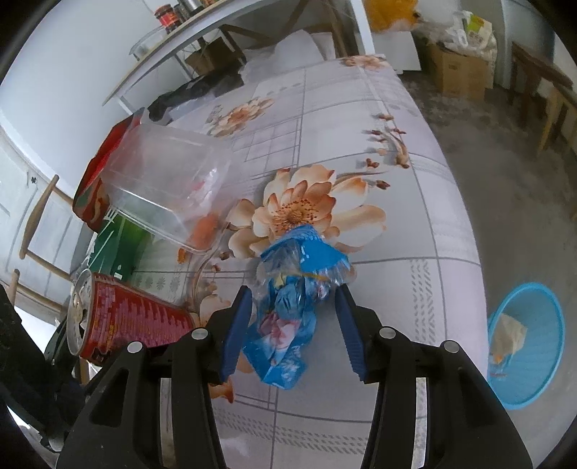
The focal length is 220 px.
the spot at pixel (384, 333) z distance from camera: 7.5 cm
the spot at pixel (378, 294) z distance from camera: 11.9 cm
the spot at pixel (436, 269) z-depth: 11.4 cm
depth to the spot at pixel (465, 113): 72.1 cm
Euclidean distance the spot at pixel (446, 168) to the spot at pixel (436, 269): 11.0 cm
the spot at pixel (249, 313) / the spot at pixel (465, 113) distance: 124.5 cm
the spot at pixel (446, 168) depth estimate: 16.2 cm
